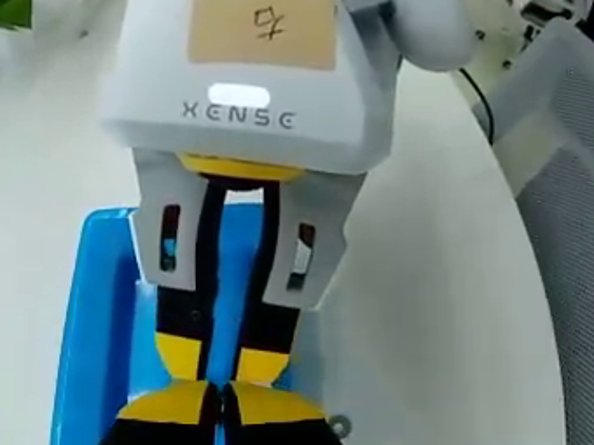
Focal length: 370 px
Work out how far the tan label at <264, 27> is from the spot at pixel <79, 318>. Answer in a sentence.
The 3D distance between the tan label at <264, 27> and the spot at pixel <79, 318> comes to 187 mm.

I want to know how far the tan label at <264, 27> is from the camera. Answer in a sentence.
Measured from the camera, the tan label at <264, 27> is 56 mm away.

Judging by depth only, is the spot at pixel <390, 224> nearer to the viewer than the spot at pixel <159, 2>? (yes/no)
no

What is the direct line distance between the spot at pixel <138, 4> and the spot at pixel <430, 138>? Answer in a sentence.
Between the spot at pixel <138, 4> and the spot at pixel <430, 138>, the distance is 329 mm.

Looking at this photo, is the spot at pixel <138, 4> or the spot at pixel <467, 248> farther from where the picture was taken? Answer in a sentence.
Depth comparison of the spot at pixel <138, 4> and the spot at pixel <467, 248>: the farther is the spot at pixel <467, 248>.

